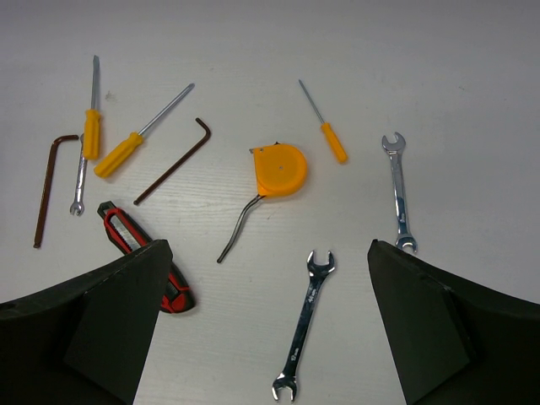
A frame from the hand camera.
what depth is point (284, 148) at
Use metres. 0.360 metres
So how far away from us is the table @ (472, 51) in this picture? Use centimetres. 38.5 centimetres
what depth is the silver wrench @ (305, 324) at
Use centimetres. 32.5 centimetres
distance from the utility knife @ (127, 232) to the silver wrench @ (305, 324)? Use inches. 8.3 inches
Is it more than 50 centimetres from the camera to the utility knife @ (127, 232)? no
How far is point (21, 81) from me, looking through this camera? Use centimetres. 46.4 centimetres
